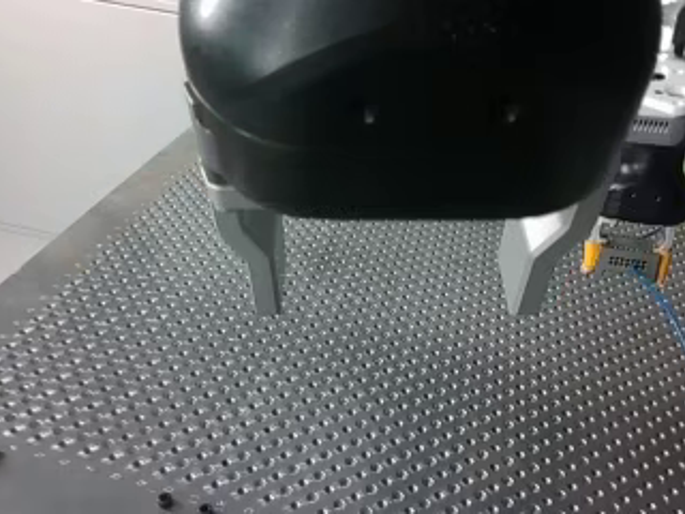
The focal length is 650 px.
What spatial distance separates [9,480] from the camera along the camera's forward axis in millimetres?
453

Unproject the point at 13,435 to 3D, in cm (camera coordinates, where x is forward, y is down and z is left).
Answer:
(48.5, 13.4, 24.5)

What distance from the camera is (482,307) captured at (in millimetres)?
686

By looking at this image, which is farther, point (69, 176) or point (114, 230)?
point (69, 176)

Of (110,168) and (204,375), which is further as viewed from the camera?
(110,168)

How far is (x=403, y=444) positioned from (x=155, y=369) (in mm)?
221

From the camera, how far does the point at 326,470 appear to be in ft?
1.606

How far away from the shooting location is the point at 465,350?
0.625 m

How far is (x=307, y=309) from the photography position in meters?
0.652

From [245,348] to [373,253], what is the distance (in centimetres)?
22.1

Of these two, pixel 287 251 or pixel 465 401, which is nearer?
pixel 465 401

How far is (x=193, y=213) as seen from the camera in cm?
78.2

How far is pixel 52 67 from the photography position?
1.666m

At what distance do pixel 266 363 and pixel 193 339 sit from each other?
7.3 centimetres

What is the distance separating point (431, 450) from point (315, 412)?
0.325ft

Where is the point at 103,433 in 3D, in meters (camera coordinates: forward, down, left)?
(0.496, 0.135, 0.182)

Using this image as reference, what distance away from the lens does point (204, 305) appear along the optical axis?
63.9cm

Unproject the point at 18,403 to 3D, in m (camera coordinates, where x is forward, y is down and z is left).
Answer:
(0.512, 0.116, 0.255)

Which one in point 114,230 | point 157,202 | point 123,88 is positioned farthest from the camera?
point 123,88

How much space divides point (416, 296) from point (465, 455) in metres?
0.212

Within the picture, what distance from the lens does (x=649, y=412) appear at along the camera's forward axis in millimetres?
580

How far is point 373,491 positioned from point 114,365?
247mm

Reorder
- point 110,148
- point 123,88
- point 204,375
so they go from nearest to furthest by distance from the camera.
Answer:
point 204,375, point 123,88, point 110,148
